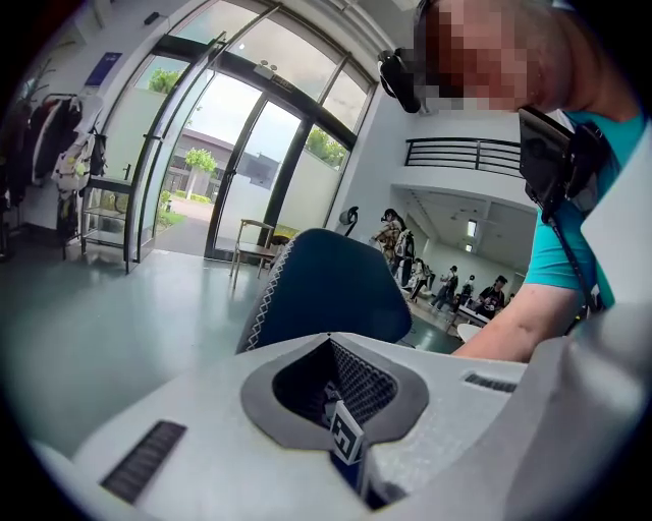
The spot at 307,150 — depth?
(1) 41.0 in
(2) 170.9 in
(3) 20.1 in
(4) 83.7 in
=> (4) 83.7 in
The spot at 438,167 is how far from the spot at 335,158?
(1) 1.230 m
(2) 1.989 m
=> (2) 1.989 m
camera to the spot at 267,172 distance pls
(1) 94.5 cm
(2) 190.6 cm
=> (2) 190.6 cm
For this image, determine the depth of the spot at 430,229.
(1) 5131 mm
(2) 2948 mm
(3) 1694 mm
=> (1) 5131 mm
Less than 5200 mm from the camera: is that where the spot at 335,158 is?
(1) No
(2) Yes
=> (2) Yes
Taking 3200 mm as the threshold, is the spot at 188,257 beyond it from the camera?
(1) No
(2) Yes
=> (1) No
